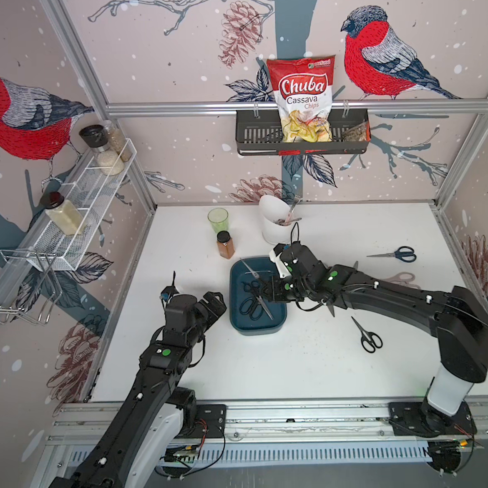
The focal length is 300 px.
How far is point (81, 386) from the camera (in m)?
0.845
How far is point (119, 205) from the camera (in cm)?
108.1
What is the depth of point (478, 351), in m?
0.462
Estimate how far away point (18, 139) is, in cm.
67.1
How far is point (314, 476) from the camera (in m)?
0.685
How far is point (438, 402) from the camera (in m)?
0.622
